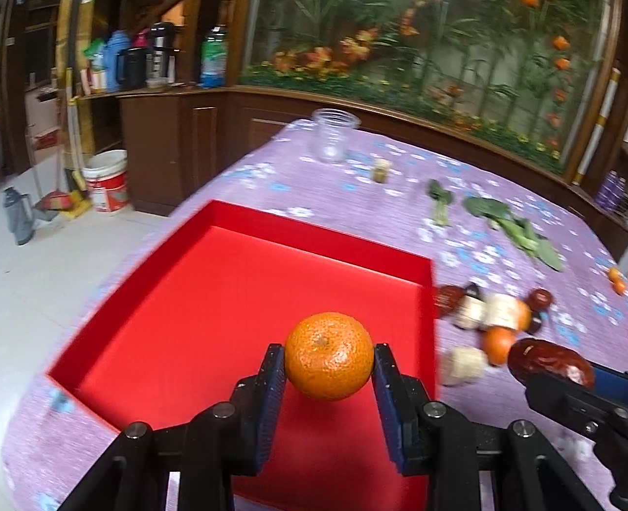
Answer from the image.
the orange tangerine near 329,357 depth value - 102 mm
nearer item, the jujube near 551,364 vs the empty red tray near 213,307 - The jujube
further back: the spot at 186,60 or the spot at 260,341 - The spot at 186,60
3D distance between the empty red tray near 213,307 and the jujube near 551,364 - 230 mm
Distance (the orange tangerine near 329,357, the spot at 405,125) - 1342 mm
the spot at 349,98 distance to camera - 1252 mm
